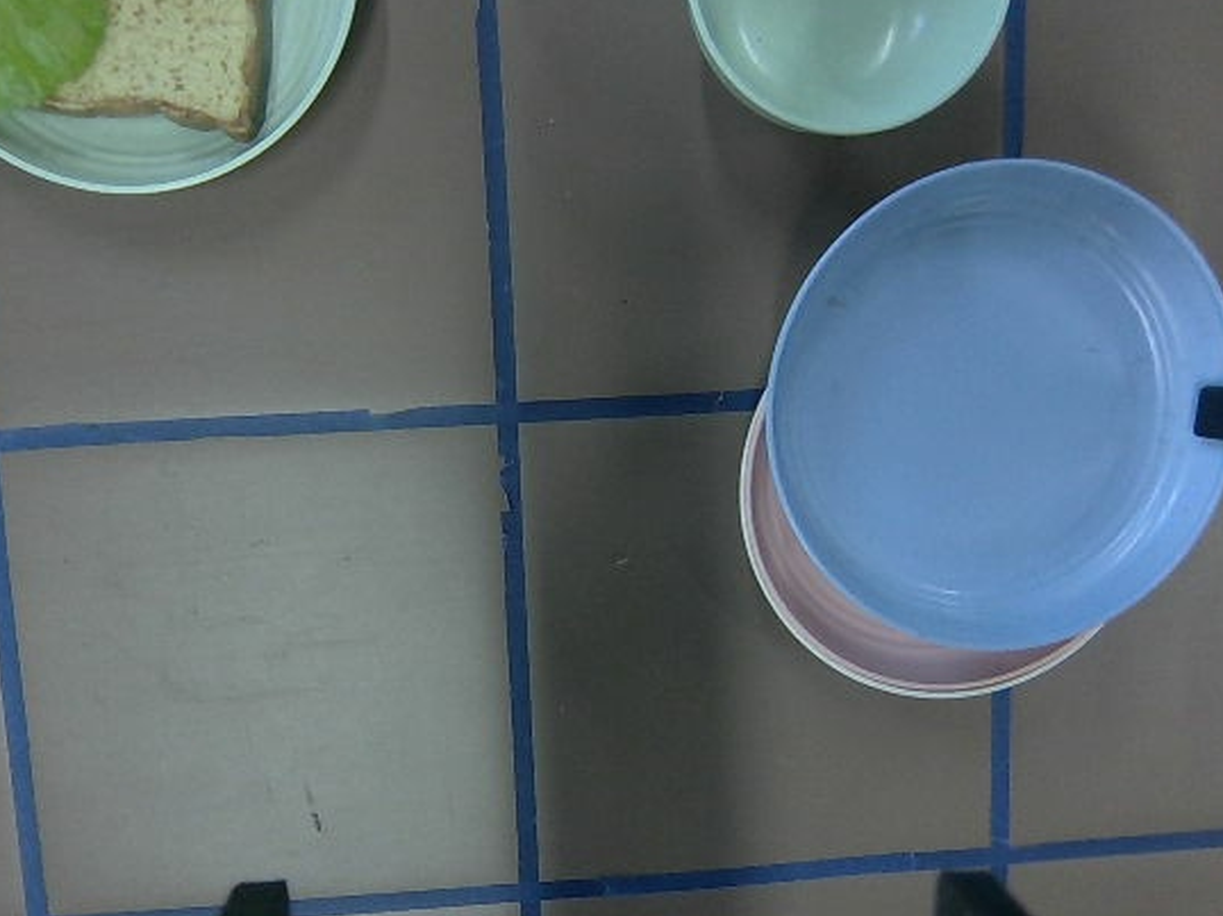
Taking the cream-white plate @ column 80, row 153 as the reference point, is the pink plate @ column 878, row 655 to the right or to the left in the picture? -> Right
Taking the blue plate @ column 1001, row 348 as the fixed target, in which direction, right or left, must the cream-white plate @ column 80, row 153 travel within the frame? -> Right
In the frame, which way do you look from the blue plate @ column 1001, row 348 to find the pink plate @ column 878, row 655: down or up? -> Down
Is the blue plate @ column 1001, row 348 narrower than a width of 300 millimetres? (yes/no) -> Yes
